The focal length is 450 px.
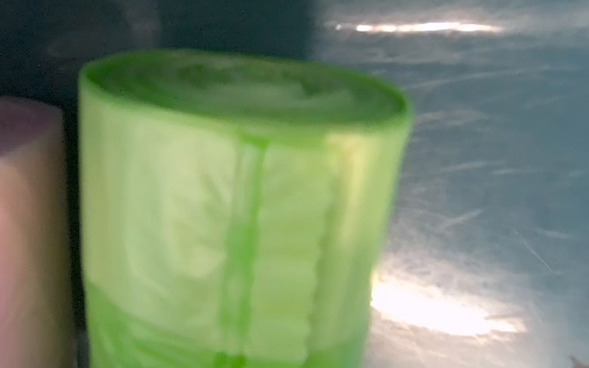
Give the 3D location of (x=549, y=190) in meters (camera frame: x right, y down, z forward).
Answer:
(0.050, 0.000, 0.104)

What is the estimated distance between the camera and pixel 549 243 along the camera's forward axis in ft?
0.360

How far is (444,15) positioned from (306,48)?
2.5cm

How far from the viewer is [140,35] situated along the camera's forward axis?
3.17 inches

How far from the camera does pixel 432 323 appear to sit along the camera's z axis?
0.116 m

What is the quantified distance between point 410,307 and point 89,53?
0.291 ft

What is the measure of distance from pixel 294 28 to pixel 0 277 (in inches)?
2.61

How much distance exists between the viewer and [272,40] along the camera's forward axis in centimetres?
8.5

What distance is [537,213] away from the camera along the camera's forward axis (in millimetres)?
106

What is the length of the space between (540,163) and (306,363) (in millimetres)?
65

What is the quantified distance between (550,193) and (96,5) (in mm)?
98

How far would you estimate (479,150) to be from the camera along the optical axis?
3.87 inches

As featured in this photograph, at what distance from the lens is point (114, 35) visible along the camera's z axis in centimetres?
8.0

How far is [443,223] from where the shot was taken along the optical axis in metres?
0.105

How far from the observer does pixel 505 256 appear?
0.362 feet

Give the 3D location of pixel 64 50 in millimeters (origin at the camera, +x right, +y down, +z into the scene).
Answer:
(-46, -25, 80)

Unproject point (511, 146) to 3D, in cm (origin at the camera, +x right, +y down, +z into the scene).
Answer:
(4.1, -0.8, 9.9)
